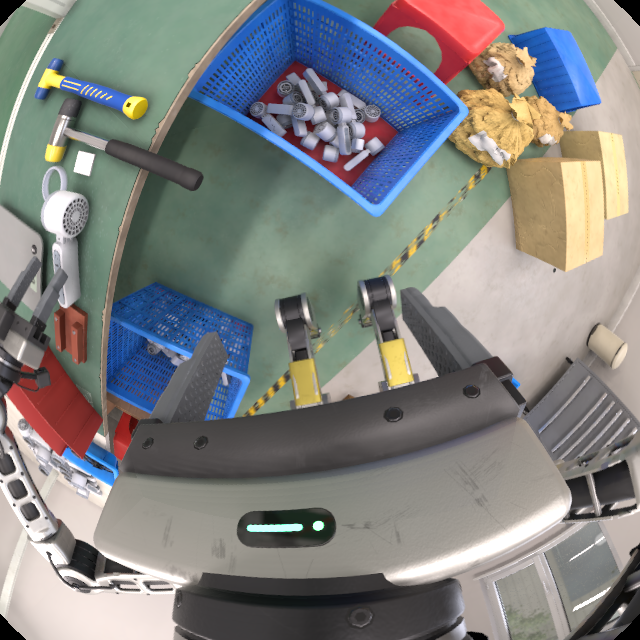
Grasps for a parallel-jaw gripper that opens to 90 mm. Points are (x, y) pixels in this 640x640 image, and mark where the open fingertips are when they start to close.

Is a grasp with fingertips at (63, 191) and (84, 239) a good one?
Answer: No

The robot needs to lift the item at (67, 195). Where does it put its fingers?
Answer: [[71, 240], [74, 187]]

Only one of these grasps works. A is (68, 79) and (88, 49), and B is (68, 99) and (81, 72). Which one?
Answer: B

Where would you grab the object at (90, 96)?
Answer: [[68, 100], [82, 71]]

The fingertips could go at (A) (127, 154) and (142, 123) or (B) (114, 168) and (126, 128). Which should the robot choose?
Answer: B

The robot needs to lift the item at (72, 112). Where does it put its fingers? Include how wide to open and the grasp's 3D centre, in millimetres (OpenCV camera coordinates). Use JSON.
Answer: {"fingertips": [[113, 163], [125, 132]], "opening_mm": 43, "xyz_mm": [-255, -218, 212]}

